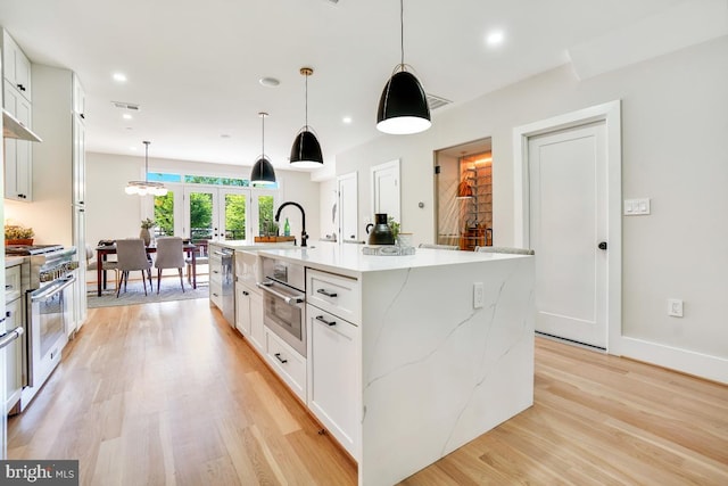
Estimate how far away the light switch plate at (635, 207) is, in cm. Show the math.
Edge pixels: (623, 207), (650, 206)
Real size: about 21.5 cm
Size in the image = sqrt((650 - 623)^2 + (207 - 206)^2) = 27 px
Focal length: about 340 px
Distance = focal length * real size / size in the image = 340 * 21.5 / 27 = 270.7 cm
